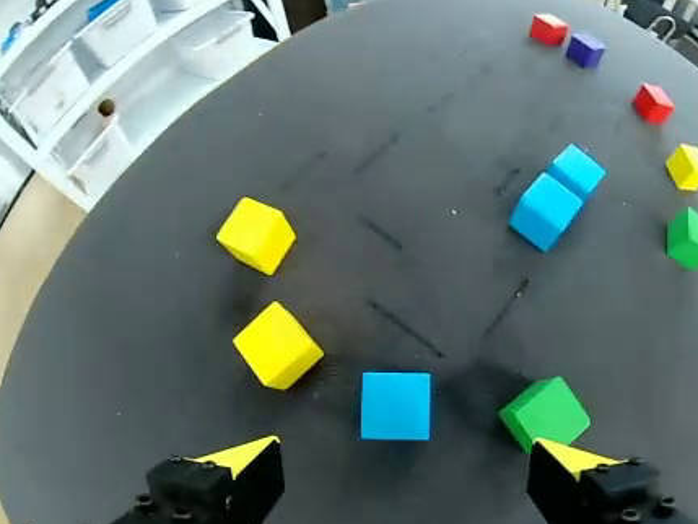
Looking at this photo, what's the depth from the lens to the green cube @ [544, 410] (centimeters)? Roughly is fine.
roughly 12 cm
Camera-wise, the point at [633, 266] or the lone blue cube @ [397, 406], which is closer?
the lone blue cube @ [397, 406]
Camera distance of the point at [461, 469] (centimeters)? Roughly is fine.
roughly 14 cm
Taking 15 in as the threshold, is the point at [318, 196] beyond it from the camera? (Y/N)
N
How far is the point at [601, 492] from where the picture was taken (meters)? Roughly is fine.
roughly 0.05 m
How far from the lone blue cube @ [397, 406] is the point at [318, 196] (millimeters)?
roughly 143 mm
